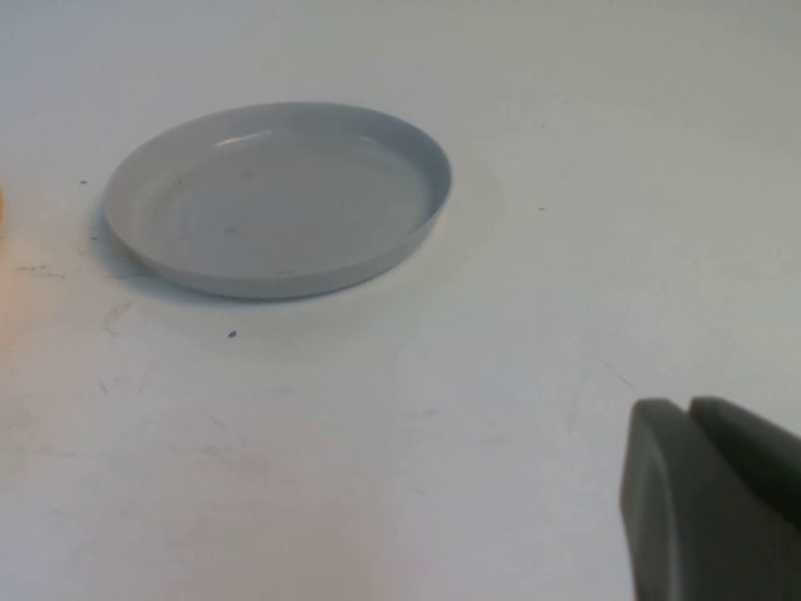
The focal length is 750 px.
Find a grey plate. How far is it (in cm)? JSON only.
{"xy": [277, 202], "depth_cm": 42.0}
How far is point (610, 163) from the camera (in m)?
0.458
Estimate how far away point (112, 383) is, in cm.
31.4
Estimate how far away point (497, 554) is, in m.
0.257
